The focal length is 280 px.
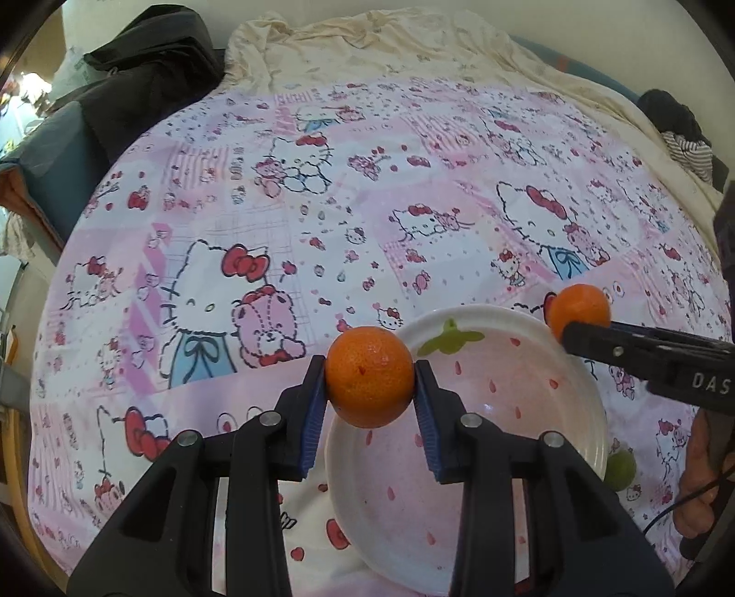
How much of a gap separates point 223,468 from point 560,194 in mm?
406

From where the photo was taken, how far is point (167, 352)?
0.515 ft

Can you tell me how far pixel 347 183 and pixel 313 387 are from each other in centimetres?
24.1

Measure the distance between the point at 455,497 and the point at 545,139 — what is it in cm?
54.6

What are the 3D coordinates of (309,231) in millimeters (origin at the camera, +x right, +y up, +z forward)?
(-52, 55, 237)

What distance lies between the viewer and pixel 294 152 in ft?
1.02

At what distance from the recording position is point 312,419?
80 mm

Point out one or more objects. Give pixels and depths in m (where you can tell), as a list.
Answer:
- green fruit (620,468)
- strawberry-print plate (542,399): 0.174 m
- bed (349,220): 0.249 m

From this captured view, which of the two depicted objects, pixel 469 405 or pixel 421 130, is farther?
pixel 421 130

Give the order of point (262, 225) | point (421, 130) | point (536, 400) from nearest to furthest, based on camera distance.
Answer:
point (536, 400)
point (262, 225)
point (421, 130)

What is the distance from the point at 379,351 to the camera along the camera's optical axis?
10.1 centimetres

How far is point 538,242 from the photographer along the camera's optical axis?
0.793ft

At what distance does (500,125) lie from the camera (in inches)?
15.03

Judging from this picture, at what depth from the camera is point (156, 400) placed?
0.447ft

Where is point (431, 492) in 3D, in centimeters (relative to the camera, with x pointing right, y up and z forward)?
(3.9, -12.4, 14.4)

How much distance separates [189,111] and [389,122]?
1.060 ft

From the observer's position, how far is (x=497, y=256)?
22.8cm
